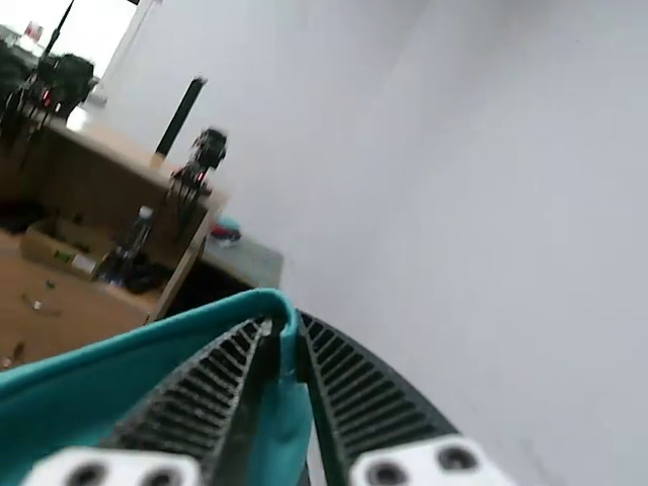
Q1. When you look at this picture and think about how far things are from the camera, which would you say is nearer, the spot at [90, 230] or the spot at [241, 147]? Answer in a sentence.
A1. That would be the spot at [90, 230].

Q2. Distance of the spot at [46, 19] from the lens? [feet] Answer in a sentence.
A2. That's 6.2ft.

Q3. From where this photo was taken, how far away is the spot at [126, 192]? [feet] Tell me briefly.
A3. 3.7ft from the camera.

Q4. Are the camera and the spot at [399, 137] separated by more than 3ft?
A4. yep

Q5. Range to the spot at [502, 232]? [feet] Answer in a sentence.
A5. Its depth is about 3.3ft.

